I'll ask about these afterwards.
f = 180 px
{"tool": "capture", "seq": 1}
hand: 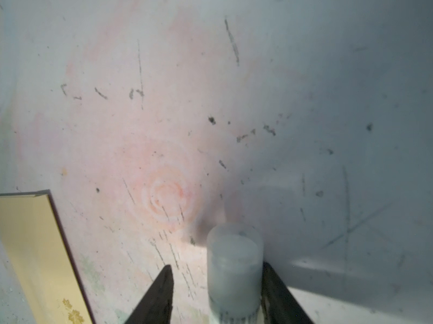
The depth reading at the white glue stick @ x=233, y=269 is 7.5 cm.
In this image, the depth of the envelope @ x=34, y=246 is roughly 16.7 cm.
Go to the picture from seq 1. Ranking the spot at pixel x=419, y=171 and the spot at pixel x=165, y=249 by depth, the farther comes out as the spot at pixel x=165, y=249.
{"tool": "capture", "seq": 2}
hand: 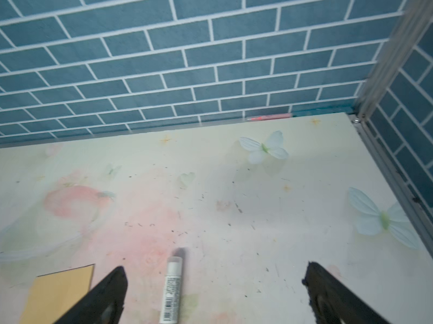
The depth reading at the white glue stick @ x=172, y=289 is 27.4 cm.
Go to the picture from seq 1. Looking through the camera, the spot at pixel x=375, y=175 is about 7.0 cm away.
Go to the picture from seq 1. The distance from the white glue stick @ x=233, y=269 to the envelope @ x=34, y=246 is 20.4 cm.
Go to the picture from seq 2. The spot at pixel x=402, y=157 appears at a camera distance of 39.1 cm.
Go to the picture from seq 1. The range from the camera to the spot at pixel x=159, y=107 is 9.6 cm.
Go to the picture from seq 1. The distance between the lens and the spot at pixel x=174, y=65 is 8.8 cm.
